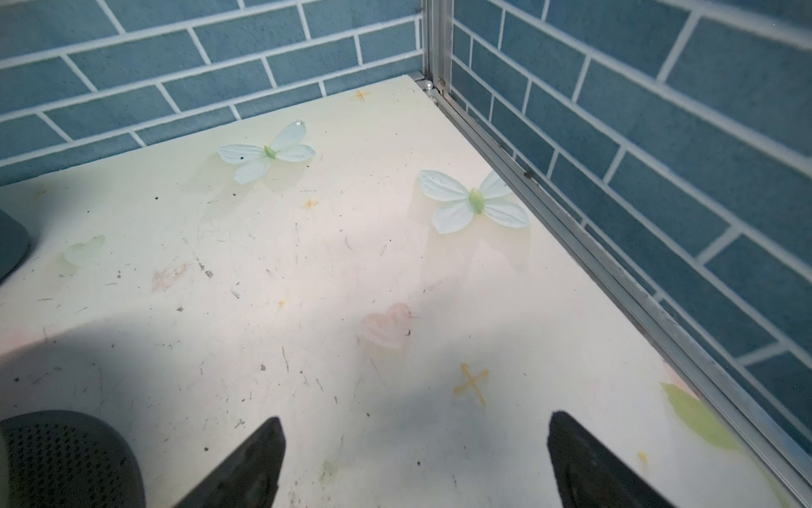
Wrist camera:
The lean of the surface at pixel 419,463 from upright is 90°.
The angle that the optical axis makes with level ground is 52°.
